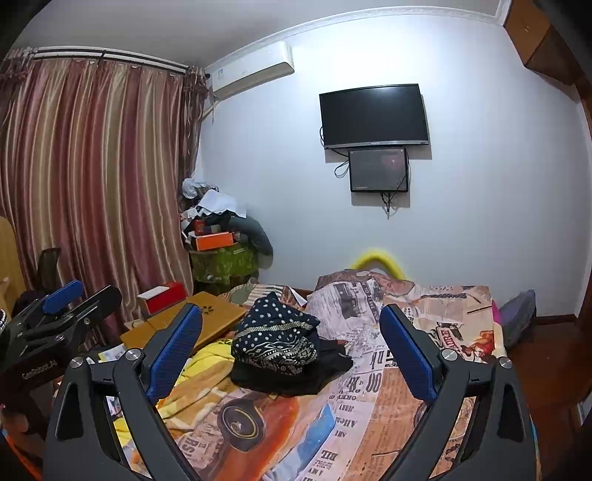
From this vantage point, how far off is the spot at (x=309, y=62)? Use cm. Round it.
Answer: 139 cm.
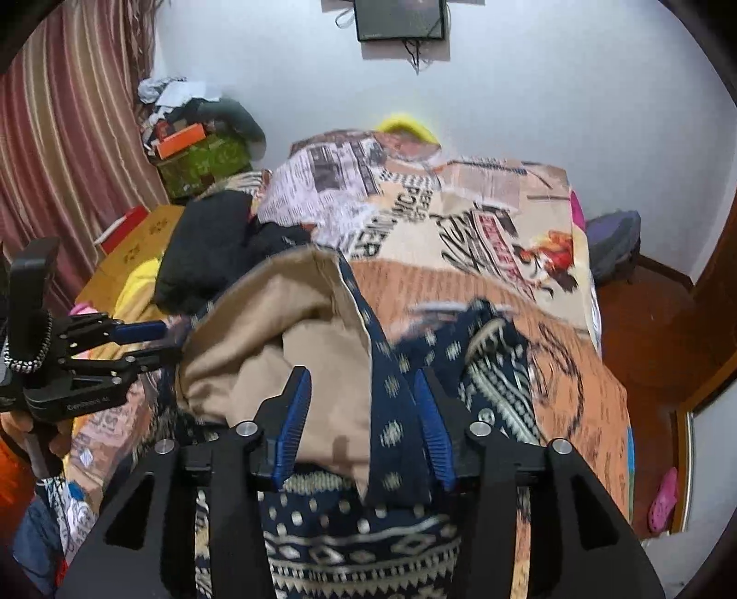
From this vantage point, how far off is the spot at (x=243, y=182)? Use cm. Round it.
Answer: 99 cm.
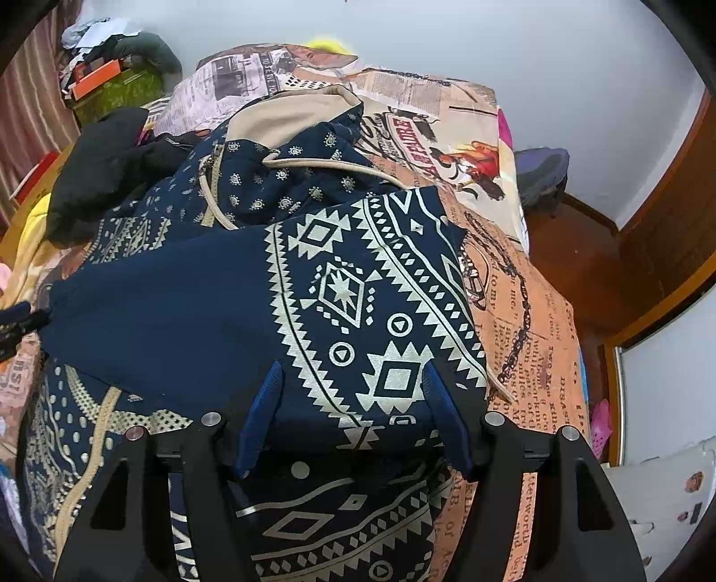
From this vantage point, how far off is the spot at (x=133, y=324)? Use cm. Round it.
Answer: 13 cm.
